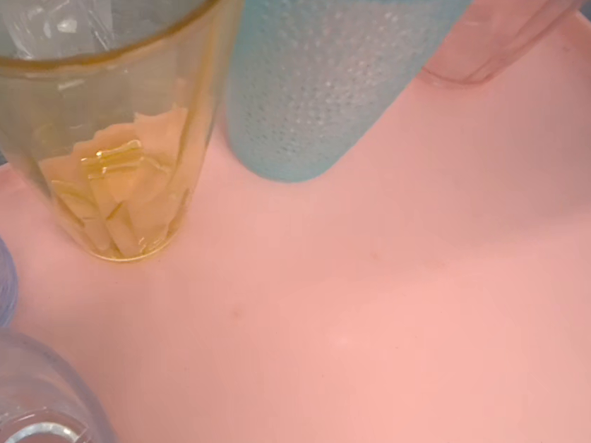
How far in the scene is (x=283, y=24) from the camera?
0.144m

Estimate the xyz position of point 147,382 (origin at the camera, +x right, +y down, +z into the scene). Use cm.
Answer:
(-6.1, 6.3, 19.0)

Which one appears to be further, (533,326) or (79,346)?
(533,326)

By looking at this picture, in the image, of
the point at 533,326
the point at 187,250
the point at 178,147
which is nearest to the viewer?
the point at 178,147

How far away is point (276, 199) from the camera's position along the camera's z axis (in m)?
0.236

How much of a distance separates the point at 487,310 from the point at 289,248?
0.275 feet

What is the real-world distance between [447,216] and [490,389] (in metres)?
0.070

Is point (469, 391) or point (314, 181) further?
point (314, 181)

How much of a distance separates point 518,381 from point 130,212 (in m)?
0.170

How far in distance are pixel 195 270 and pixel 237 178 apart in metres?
0.049

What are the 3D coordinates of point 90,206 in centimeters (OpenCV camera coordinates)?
(-6.4, -0.4, 13.9)

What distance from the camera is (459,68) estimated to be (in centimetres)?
26.2

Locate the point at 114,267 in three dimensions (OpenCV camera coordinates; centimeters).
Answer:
(-8.1, 2.0, 20.4)

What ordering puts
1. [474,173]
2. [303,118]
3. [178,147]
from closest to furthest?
1. [178,147]
2. [303,118]
3. [474,173]

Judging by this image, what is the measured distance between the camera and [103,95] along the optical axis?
8.7 cm

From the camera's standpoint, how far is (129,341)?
19.4cm

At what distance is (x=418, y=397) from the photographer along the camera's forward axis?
21.7 cm

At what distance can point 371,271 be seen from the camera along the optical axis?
0.233 meters

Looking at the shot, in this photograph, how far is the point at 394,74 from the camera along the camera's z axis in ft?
0.548

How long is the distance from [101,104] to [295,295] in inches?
5.73

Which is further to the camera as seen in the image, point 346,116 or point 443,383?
point 443,383

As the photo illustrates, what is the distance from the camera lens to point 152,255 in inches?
8.27

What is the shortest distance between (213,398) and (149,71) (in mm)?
144
